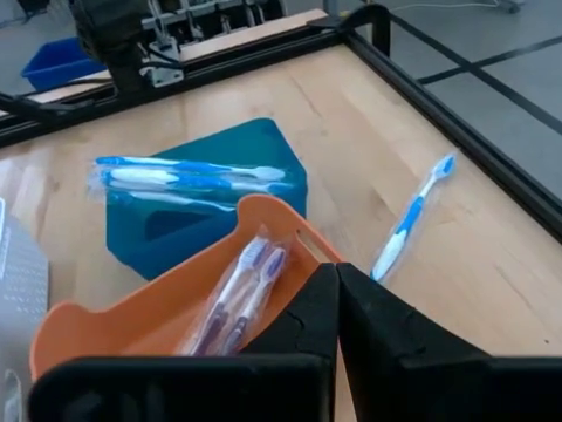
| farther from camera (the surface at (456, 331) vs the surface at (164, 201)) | surface at (164, 201) |
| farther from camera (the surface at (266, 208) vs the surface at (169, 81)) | surface at (169, 81) |
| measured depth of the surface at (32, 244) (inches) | 15.0 |
